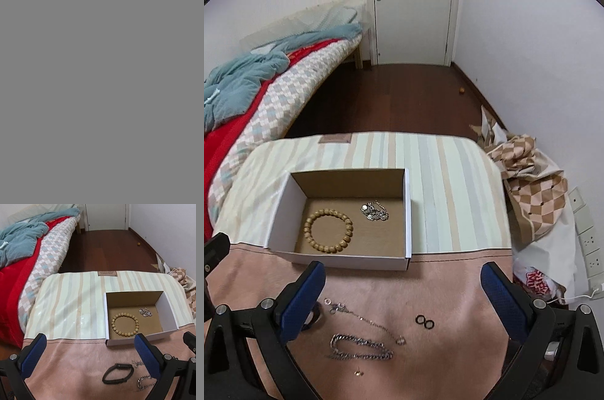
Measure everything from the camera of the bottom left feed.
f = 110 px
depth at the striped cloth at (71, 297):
352 millimeters.
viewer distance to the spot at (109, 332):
282 millimeters.
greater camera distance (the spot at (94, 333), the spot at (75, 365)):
The spot at (94, 333).
